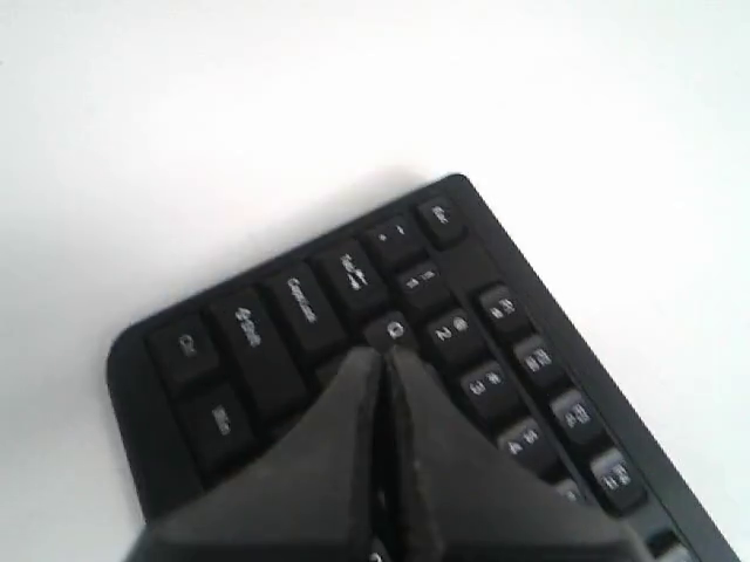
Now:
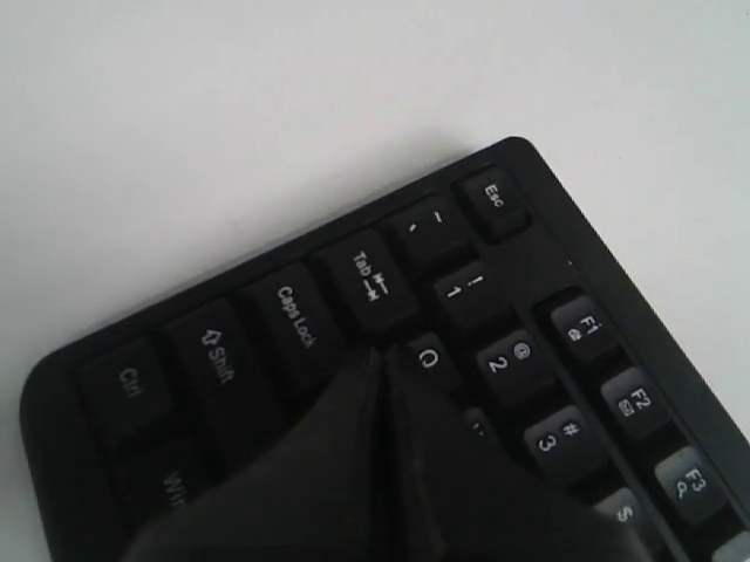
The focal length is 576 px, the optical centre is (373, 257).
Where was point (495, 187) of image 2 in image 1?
[440, 209]
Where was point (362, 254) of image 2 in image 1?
[347, 256]
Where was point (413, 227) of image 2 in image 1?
[383, 237]
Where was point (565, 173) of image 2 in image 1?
[498, 200]
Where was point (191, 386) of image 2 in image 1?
[229, 348]
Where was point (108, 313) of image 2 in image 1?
[162, 301]
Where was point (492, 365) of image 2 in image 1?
[440, 334]
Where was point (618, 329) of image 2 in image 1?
[527, 309]
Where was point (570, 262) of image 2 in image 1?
[495, 263]
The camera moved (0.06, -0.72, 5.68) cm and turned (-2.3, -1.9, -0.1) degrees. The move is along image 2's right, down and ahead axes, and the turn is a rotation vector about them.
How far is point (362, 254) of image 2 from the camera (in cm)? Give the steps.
Match in image 1: (347, 256)
Lens distortion: small
Without the rotation = (347, 256) rotated by (2.3, 1.9, 0.1) degrees = (366, 233)
Disparity in y = 233 − 254 = -21 px
Pixels from centre = 233 − 257 = -24 px
Depth = (focal length × move down − pixels from centre × move ahead) / disparity = (576 × (-0.72) − (-24) × 5.68) / (-21) = (-414.72 − (-136.32)) / (-21) = -278.4 / (-21) = 13.3 cm
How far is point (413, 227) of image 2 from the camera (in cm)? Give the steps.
Match in image 1: (383, 237)
Lens distortion: small
Without the rotation = (383, 237) rotated by (2.3, 1.9, 0.1) degrees = (402, 214)
Disparity in y = 214 − 227 = -13 px
Pixels from centre = 214 − 257 = -43 px
Depth = (focal length × move down − pixels from centre × move ahead) / disparity = (576 × (-0.72) − (-43) × 5.68) / (-13) = (-414.72 − (-244.24)) / (-13) = -170.48 / (-13) = 13.1 cm
